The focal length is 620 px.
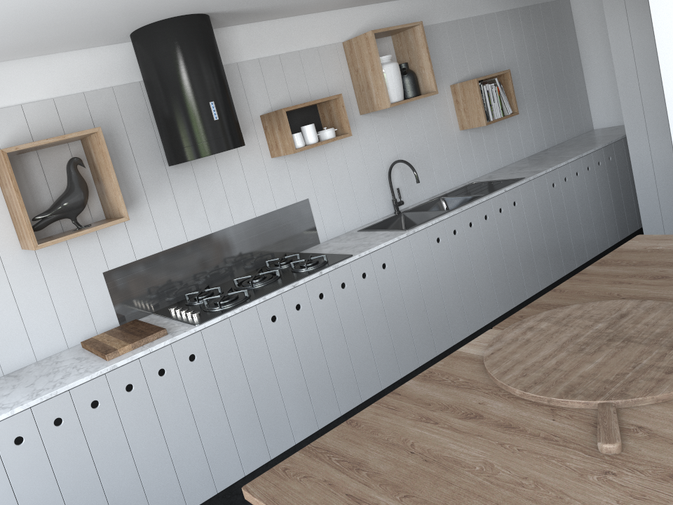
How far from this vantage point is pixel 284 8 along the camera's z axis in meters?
3.44

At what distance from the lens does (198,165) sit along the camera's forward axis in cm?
339

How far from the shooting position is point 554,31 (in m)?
5.42

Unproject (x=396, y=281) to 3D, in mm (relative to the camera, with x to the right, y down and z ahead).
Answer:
(338, 163, 3550)

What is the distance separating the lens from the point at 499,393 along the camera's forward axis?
1575 mm

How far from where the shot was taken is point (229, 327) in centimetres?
290

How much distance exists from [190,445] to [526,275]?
2.54 metres

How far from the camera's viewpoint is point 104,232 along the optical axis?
10.1ft

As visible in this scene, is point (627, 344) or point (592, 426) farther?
point (627, 344)

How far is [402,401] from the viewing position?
166 centimetres

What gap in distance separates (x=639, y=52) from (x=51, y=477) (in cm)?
446

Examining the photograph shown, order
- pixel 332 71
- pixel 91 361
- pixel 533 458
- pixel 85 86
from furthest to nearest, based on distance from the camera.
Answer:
1. pixel 332 71
2. pixel 85 86
3. pixel 91 361
4. pixel 533 458

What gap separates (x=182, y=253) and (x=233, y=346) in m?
0.71

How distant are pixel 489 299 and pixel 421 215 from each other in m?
0.69

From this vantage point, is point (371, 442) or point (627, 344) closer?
point (371, 442)

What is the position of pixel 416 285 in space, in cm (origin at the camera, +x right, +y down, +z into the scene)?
(46, 19, 365)

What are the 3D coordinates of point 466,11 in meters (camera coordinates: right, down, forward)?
(0.99, -1.84, 4.74)

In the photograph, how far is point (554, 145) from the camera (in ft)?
17.8

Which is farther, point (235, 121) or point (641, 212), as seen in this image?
point (641, 212)

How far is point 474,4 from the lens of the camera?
4799 mm

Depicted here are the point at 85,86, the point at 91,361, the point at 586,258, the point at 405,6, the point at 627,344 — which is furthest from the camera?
the point at 586,258

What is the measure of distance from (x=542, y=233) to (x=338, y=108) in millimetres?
1716

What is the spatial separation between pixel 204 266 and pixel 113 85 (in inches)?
42.4
